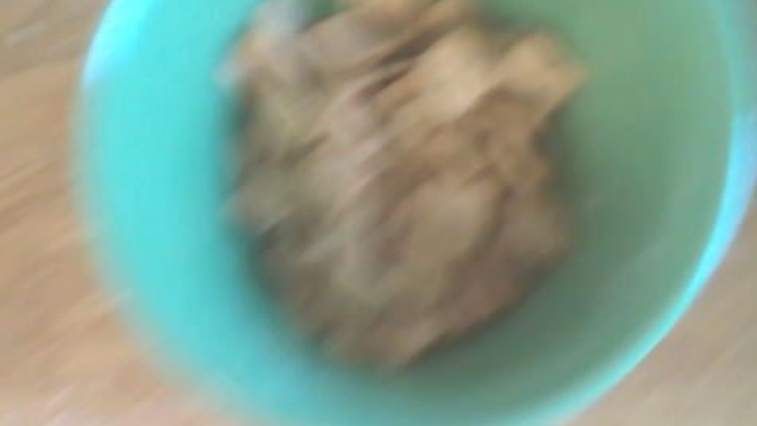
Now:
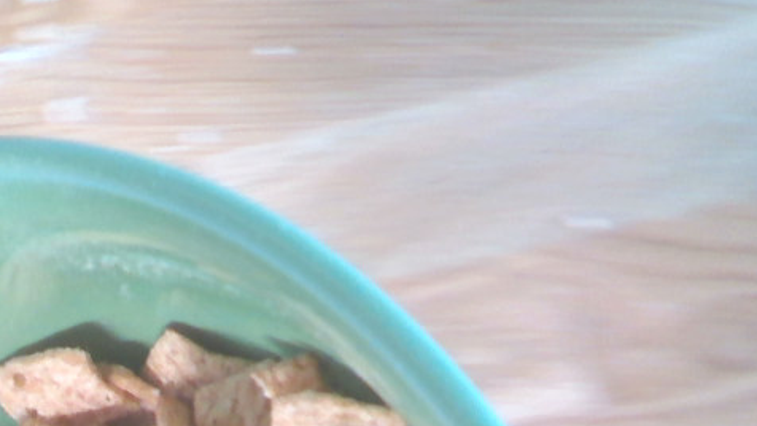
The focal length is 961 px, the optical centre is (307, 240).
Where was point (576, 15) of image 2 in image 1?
out of view
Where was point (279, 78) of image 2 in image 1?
out of view
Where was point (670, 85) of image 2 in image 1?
out of view
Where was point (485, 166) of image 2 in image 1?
out of view
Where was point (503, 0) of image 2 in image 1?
out of view
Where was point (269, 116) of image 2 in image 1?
out of view
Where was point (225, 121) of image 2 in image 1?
out of view
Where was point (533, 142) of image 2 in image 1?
out of view
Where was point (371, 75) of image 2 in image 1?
out of view
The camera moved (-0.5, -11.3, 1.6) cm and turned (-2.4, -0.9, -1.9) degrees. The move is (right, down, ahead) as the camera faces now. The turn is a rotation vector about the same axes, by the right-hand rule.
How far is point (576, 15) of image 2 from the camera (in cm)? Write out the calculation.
Match in image 1: out of view, so can't triangulate
Depth by eye ≈ 29.6 cm
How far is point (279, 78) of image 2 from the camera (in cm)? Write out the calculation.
Match in image 1: out of view, so can't triangulate
Depth by eye ≈ 30.6 cm
